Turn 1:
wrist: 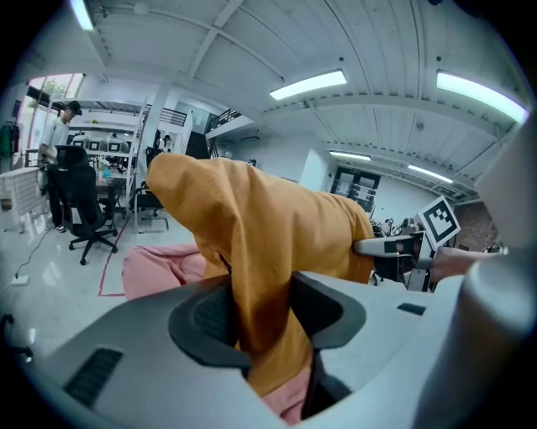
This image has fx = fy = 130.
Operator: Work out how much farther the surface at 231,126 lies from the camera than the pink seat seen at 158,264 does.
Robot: about 373 cm
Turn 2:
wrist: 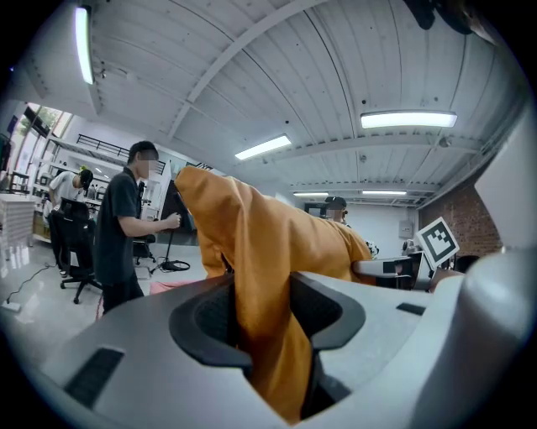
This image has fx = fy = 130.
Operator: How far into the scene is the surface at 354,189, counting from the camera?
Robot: about 333 cm
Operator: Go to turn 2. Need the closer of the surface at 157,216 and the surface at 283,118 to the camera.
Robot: the surface at 283,118
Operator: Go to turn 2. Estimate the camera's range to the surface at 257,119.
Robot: about 177 cm
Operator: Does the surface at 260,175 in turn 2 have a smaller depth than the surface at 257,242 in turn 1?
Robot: no
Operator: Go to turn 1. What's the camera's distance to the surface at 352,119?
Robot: about 196 cm
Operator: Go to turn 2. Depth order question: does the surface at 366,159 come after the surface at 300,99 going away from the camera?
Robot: yes
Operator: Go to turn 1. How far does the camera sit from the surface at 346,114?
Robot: about 189 cm
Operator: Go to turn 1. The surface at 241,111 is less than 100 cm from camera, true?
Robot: no
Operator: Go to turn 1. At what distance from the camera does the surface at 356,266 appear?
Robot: about 14 cm
